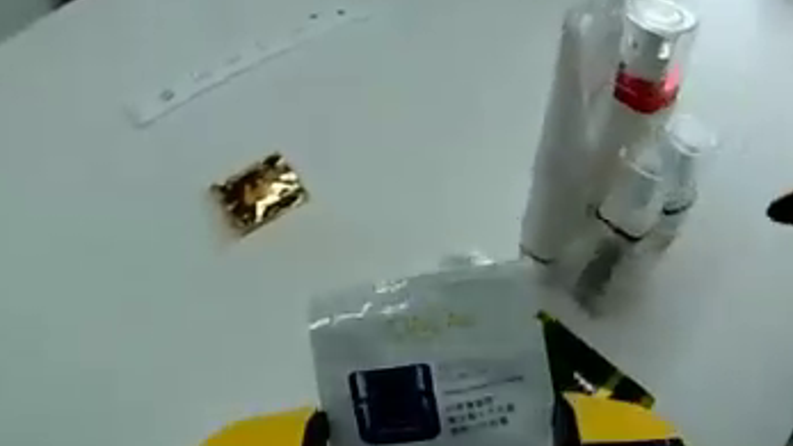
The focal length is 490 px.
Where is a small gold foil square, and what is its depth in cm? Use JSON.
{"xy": [268, 188], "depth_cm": 36.0}
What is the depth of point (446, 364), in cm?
11.8
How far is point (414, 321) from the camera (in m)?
0.124
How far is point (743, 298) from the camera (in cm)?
27.0
